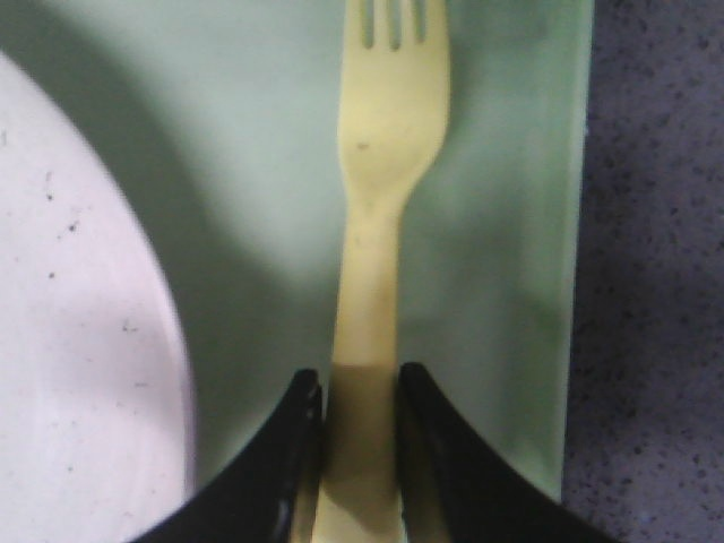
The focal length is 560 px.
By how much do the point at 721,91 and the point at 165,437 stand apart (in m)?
0.153

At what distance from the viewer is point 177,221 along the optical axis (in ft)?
0.436

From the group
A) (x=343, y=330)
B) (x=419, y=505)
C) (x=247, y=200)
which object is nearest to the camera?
(x=419, y=505)

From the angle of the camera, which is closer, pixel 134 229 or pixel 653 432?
pixel 134 229

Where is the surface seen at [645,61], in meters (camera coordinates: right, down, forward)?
(0.069, -0.047, 0.136)

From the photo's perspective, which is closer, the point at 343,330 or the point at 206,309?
the point at 343,330

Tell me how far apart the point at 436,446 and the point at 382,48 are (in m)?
0.081

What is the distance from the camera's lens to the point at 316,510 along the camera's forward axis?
9.5 cm

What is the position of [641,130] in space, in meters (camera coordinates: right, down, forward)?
(0.069, -0.031, 0.137)

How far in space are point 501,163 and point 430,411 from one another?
0.066 m

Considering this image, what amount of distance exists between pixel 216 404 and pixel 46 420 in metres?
0.039

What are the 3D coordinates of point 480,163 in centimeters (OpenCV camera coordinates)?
(2.9, -2.3, 13.4)

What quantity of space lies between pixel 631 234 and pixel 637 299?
0.053 ft

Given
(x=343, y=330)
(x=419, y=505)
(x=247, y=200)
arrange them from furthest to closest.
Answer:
(x=247, y=200), (x=343, y=330), (x=419, y=505)

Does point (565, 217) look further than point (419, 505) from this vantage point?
Yes

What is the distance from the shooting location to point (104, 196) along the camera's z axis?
0.115 metres

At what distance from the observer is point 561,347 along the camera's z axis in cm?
13.6

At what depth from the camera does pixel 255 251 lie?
134mm

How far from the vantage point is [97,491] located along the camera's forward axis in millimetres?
132

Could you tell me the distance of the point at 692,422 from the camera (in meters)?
0.144

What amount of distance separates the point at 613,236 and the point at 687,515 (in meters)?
0.076

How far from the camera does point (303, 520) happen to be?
0.077 m

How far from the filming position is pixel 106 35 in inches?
5.03
